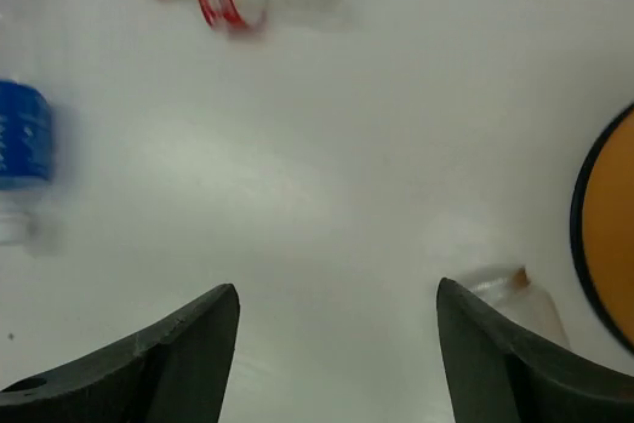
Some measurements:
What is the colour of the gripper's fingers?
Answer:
The gripper's fingers are black.
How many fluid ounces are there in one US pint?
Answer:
16 US fluid ounces
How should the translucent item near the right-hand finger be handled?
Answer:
It should be grasped gently, with only light pressure, in case it is easily crushed.
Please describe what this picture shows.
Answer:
Two dark gripper fingers reach over a pale surface on which lie several partly visible items, including a blue-wrapped object, a red and white object, a translucent item and a round object with a dark rim.
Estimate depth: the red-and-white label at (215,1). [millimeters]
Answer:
352
